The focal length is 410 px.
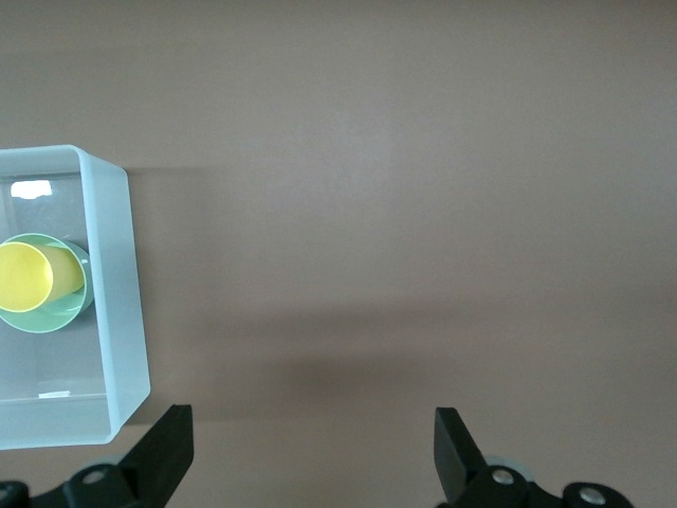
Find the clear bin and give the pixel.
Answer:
(117, 295)

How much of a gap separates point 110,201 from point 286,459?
0.40 m

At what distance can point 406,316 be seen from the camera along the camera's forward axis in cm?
53.5

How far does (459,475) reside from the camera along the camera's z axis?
118 mm

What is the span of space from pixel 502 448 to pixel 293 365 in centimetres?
30.4

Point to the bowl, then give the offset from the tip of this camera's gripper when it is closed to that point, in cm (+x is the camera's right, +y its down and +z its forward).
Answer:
[68, 306], offset (-33.1, -0.3, 34.2)

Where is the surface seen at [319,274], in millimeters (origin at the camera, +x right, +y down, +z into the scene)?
(-28, 21, 530)

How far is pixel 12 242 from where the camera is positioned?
448 mm

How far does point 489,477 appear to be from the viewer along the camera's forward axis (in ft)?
0.34

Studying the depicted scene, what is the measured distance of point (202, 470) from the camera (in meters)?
0.56

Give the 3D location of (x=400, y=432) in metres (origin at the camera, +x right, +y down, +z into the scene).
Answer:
(0.079, 0.234, 0.550)

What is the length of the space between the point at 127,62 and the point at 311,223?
301mm

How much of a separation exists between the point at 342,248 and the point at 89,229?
28.4 centimetres

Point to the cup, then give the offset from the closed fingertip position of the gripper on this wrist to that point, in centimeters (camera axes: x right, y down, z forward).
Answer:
(28,277), offset (-34.6, -4.0, 29.6)

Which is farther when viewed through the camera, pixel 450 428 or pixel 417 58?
pixel 417 58

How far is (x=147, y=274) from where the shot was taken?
53.3 cm

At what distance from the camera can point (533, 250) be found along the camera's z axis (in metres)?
0.52

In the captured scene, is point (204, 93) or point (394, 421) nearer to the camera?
point (204, 93)

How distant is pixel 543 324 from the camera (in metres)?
0.53
